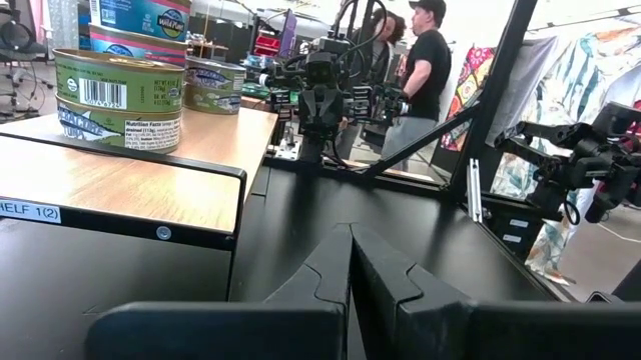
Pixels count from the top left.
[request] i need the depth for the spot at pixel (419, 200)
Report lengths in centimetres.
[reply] Approx. 75.1 centimeters.
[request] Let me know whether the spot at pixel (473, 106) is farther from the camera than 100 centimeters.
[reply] No.
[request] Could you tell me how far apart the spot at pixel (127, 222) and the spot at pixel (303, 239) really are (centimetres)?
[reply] Approx. 32.6 centimeters.
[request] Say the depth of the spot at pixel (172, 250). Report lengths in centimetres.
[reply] Approx. 39.1 centimeters.
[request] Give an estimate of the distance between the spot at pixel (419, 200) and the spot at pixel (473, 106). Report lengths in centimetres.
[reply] Approx. 24.3 centimeters.
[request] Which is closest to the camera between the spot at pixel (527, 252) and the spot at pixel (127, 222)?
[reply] The spot at pixel (127, 222).
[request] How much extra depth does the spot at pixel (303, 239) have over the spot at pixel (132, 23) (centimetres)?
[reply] Approx. 20.2 centimeters.
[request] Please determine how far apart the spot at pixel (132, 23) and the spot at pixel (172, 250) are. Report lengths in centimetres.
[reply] Approx. 24.8 centimeters.
